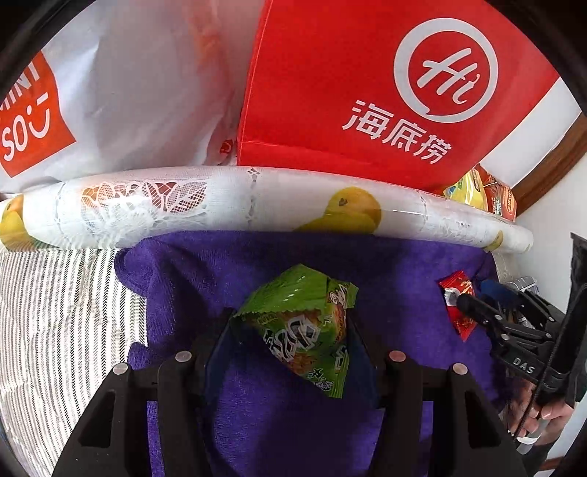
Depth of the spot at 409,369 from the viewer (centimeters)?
It's about 6.2 centimeters away.
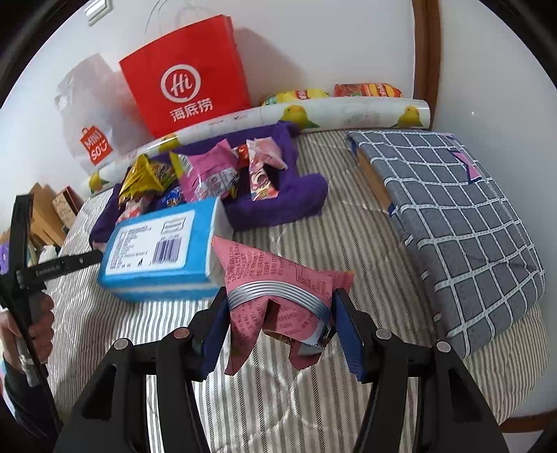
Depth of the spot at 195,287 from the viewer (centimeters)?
It's about 17.6 centimeters away.
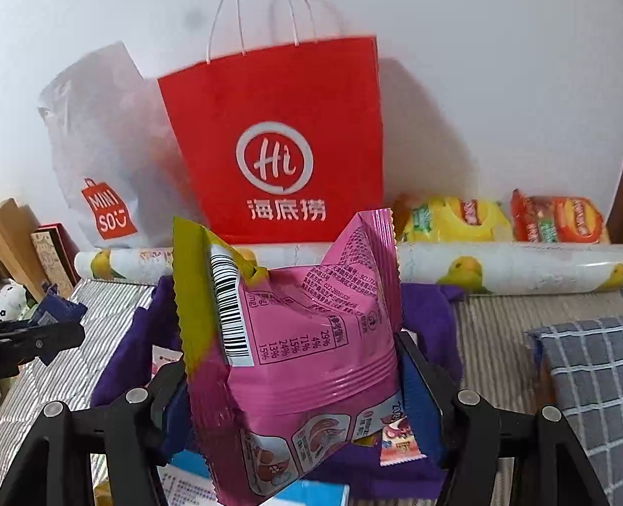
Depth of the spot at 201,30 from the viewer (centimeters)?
It's about 32.1 centimeters away.
